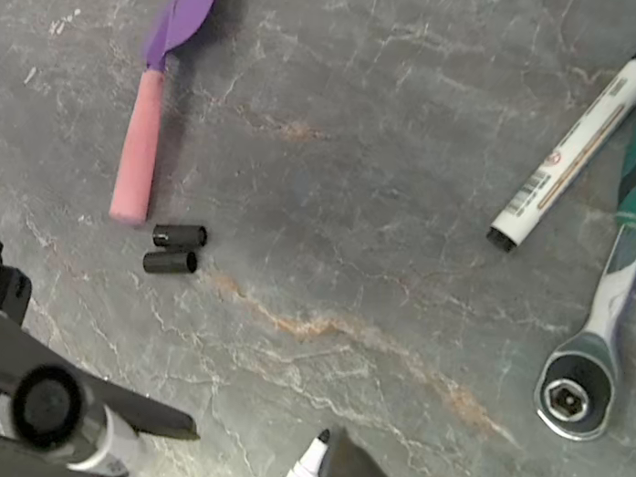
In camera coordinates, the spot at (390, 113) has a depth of 37.3 centimeters.
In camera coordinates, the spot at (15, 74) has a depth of 49.9 centimeters.
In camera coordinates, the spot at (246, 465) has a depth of 34.8 centimeters.
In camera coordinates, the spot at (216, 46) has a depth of 42.8 centimeters.
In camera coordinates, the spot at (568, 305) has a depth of 32.4 centimeters.
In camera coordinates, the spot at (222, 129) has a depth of 40.8 centimeters.
